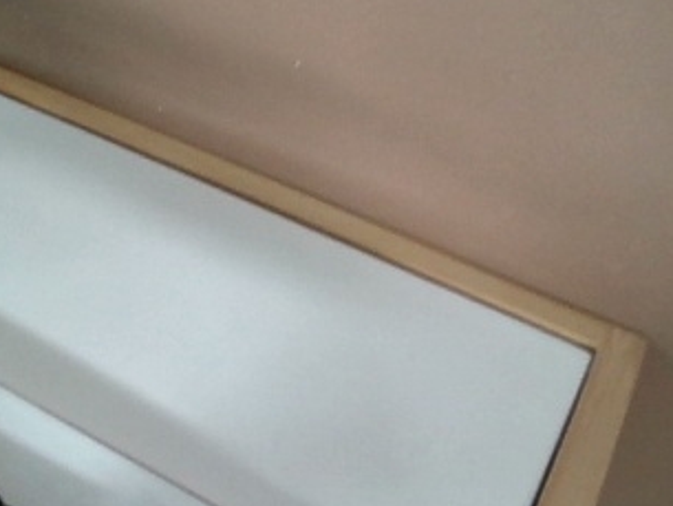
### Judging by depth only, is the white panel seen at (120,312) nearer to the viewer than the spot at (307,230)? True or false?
True.

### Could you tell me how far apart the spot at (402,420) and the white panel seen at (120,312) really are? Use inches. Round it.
Around 3 in.

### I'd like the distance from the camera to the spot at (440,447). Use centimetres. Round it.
Around 20 cm.

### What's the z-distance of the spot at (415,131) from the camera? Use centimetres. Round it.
Around 24 cm.

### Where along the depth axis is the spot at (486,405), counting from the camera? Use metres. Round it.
Around 0.21 m.

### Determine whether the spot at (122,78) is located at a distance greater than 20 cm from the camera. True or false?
True.

